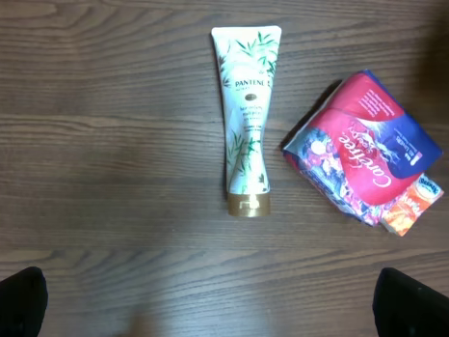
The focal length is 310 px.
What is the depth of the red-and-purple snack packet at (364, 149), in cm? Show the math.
Actual size ≈ 12.3 cm
Endpoints: (321, 108), (406, 188)
Apparent size = sqrt((406 - 321)^2 + (188 - 108)^2) = 117 px
Distance = focal length * actual size / apparent size = 310 * 12.3 / 117 = 32.6 cm
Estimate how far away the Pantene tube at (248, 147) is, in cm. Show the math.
Actual size ≈ 21.0 cm
Endpoints: (246, 27), (250, 217)
Apparent size = sqrt((250 - 246)^2 + (217 - 27)^2) = 190 px
Distance = focal length * actual size / apparent size = 310 * 21.0 / 190 = 34.3 cm
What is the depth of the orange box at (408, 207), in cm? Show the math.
Actual size ≈ 7.3 cm
Endpoints: (388, 229), (433, 182)
Apparent size = sqrt((433 - 388)^2 + (229 - 182)^2) = 65 px
Distance = focal length * actual size / apparent size = 310 * 7.3 / 65 = 34.8 cm
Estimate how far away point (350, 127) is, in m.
0.325
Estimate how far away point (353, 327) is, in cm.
41.7
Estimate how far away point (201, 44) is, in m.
0.363
